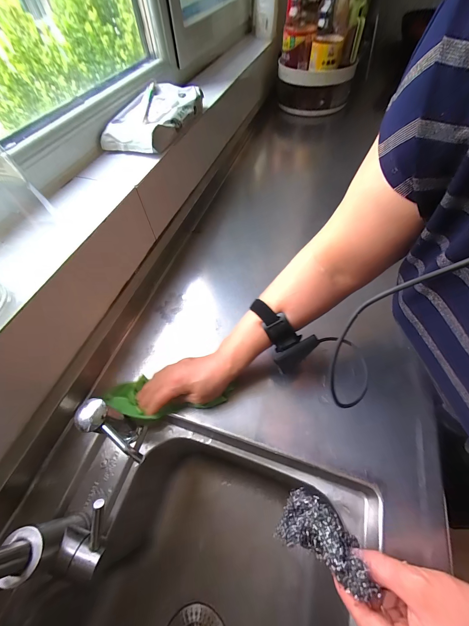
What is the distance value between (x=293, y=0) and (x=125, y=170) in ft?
3.037

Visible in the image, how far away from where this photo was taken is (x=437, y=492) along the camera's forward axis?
1.053 feet

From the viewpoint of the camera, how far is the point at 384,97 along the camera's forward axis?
1488mm

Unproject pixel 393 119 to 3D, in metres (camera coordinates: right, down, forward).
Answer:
(0.125, -0.153, 0.194)

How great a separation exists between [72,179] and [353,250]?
1.599ft

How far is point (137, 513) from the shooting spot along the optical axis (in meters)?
0.466

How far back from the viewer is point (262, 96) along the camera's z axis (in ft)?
3.113

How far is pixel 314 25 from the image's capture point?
86.4cm

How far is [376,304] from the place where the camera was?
1.850 ft

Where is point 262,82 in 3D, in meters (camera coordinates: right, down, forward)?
(0.104, -0.861, 0.922)

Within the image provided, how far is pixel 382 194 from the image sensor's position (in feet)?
0.710

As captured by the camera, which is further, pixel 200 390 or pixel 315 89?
pixel 315 89

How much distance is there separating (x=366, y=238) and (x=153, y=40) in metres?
0.701

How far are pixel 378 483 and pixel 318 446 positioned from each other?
0.084 meters

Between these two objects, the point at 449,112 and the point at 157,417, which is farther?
the point at 157,417

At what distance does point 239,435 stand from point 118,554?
1.076 feet

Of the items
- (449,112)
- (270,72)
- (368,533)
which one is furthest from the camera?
(270,72)

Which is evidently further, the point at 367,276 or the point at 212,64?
the point at 212,64

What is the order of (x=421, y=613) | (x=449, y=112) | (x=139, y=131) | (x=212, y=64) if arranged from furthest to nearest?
(x=212, y=64)
(x=139, y=131)
(x=421, y=613)
(x=449, y=112)

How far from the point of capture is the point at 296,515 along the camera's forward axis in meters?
0.265

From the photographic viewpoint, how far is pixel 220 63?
35.19 inches

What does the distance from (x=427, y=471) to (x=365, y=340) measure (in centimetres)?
26.9

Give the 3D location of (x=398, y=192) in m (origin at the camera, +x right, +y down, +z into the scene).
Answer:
(0.137, -0.101, 0.205)
